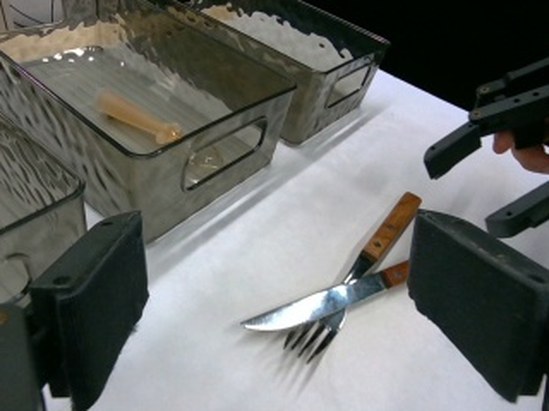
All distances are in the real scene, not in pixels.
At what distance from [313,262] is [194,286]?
85 mm

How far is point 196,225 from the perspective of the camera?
0.857ft

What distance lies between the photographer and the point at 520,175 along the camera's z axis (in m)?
0.420

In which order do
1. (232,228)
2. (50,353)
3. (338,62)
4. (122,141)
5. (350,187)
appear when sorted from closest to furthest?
(50,353), (232,228), (122,141), (350,187), (338,62)

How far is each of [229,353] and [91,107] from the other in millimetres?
253

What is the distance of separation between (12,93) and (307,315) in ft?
0.794

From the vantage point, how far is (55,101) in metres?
0.204

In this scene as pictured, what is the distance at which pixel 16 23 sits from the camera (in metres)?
0.333

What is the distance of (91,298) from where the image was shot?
0.067m

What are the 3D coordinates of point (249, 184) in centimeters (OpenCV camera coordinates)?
(-2.1, -1.8, 30.6)

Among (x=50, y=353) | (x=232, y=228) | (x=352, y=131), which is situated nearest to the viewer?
(x=50, y=353)

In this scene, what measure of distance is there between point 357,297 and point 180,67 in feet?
0.855

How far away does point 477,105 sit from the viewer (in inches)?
10.72

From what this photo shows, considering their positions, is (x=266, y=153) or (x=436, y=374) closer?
(x=436, y=374)

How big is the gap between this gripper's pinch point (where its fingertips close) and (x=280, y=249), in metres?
0.153

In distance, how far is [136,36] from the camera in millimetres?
368

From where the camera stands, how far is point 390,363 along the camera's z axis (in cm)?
22.4

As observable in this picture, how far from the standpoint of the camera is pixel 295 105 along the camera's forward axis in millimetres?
332

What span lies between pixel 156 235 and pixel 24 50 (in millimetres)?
264

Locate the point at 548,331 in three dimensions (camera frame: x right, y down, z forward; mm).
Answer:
(48, 22, 69)

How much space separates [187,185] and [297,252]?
0.298 feet

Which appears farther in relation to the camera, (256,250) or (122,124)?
(122,124)

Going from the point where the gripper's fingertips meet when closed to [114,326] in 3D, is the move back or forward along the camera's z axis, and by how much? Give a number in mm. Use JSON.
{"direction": "back", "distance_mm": 36}

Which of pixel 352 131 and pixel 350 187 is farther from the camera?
pixel 352 131

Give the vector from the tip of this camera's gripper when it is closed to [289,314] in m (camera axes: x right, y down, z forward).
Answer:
(0.007, 0.058, 0.111)

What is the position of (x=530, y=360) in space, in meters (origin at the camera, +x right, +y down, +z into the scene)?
(0.047, 0.028, 0.071)

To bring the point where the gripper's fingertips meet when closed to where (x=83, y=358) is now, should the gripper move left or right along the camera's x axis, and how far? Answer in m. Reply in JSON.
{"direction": "left", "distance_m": 0.036}
